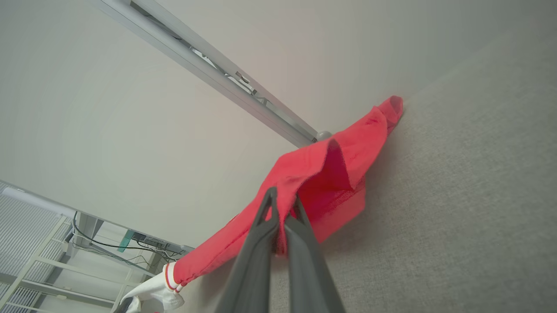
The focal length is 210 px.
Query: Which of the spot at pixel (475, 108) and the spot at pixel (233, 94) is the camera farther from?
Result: the spot at pixel (233, 94)
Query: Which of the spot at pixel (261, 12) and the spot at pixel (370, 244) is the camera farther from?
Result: the spot at pixel (261, 12)
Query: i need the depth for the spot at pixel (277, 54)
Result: 44.4 cm
